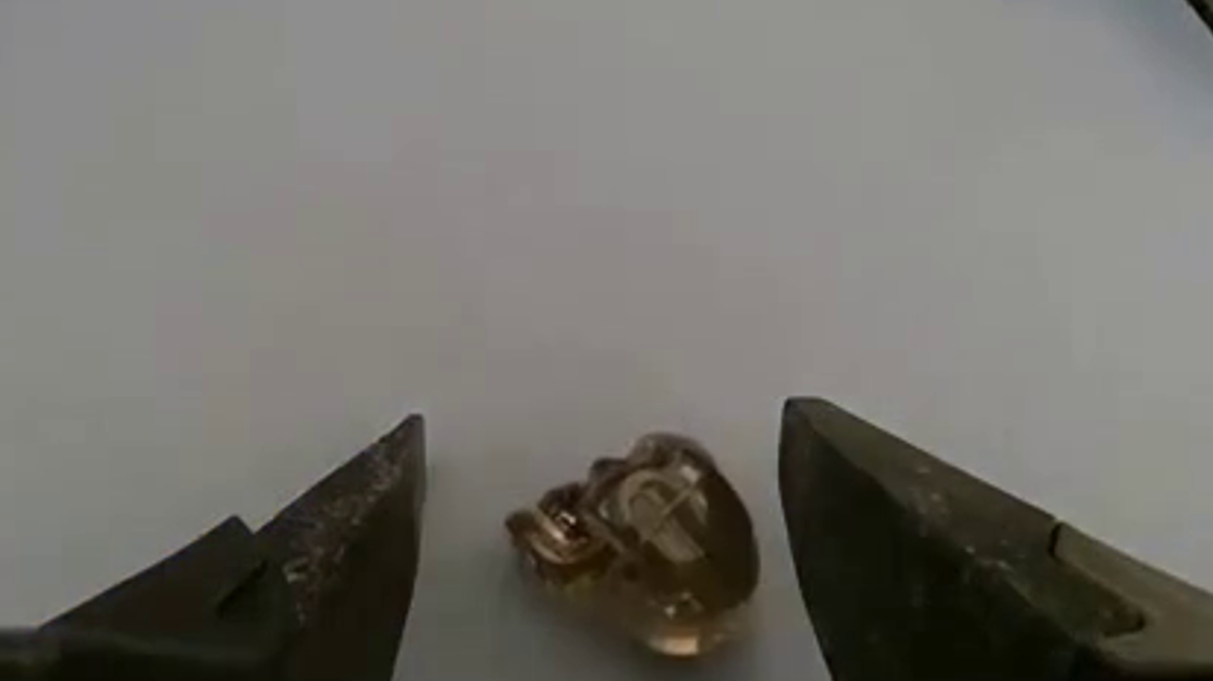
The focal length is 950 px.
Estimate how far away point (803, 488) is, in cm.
9.4
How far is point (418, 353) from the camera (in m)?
0.118
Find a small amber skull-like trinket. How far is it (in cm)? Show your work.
Pixel: (641, 553)
Edge pixels: (590, 464), (707, 647)
Size in pixels = sqrt((707 - 590)^2 + (647 - 464)^2) = 217 px
Actual size: about 2.2 cm
Distance = focal length * actual size / size in pixels = 950 * 2.2 / 217 = 9.6 cm
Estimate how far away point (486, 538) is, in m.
0.107
